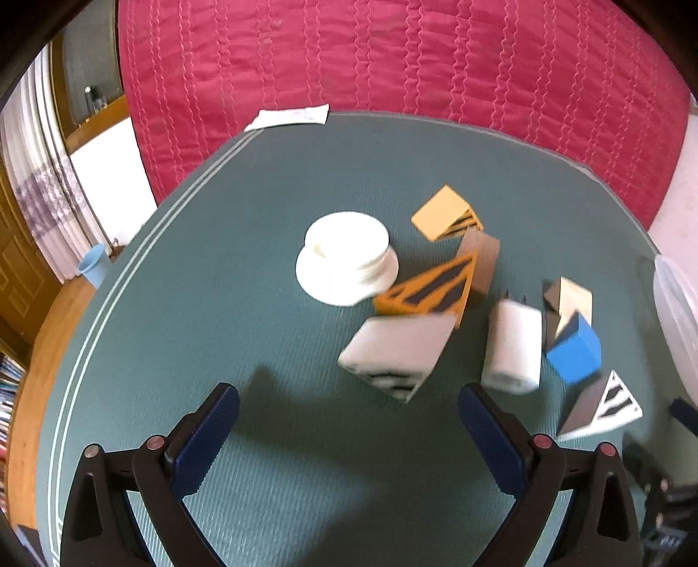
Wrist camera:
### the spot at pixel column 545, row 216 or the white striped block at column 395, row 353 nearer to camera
the white striped block at column 395, row 353

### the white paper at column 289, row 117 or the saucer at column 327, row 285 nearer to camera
the saucer

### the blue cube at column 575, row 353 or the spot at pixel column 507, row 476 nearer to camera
the spot at pixel column 507, row 476

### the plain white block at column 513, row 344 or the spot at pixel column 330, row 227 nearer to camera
the plain white block at column 513, row 344

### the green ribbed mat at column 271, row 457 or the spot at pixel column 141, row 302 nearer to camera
the green ribbed mat at column 271, row 457

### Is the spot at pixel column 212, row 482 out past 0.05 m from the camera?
yes

